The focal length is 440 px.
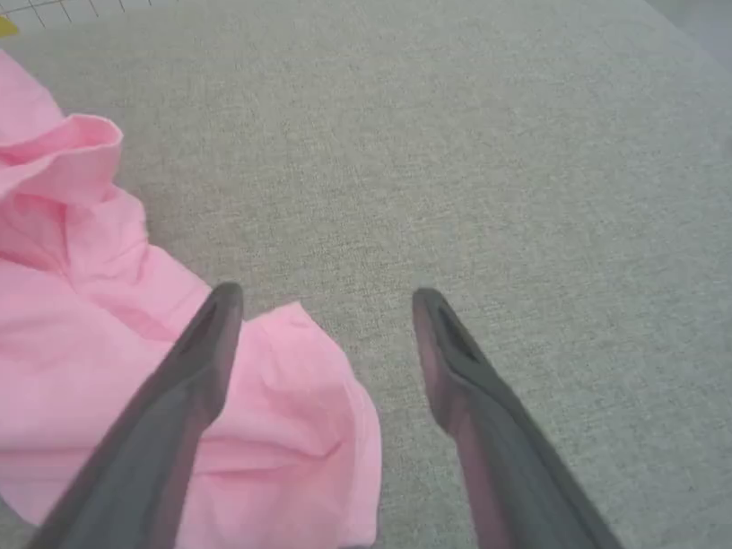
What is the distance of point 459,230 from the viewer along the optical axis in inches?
7.93

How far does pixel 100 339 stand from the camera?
0.455 ft

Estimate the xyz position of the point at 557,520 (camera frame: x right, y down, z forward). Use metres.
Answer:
(0.026, 0.033, 0.064)

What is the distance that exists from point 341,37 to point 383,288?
0.186m

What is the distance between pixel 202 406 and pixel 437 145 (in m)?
0.185

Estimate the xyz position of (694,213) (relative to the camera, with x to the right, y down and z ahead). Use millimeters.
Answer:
(146, -28, 213)

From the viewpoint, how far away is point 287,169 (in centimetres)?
21.5

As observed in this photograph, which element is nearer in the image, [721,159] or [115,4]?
[721,159]

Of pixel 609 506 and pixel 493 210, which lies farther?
pixel 493 210

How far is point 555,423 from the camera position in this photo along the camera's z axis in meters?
0.164

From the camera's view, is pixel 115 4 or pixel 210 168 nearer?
pixel 210 168

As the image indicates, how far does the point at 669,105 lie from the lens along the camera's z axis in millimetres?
253

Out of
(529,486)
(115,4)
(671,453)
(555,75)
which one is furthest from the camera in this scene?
(115,4)

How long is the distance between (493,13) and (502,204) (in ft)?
0.563

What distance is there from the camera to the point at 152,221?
0.196 meters

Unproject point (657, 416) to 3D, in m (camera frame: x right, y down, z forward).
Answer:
(0.101, 0.049, 0.167)

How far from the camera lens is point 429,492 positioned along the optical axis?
0.487 feet

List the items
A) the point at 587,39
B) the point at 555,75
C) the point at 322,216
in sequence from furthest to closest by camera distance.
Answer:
the point at 587,39 → the point at 555,75 → the point at 322,216

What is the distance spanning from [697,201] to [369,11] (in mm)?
224

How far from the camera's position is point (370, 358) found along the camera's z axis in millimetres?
169

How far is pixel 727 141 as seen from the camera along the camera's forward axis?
239mm

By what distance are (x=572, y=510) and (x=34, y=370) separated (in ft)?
0.489

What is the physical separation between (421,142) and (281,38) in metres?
0.131
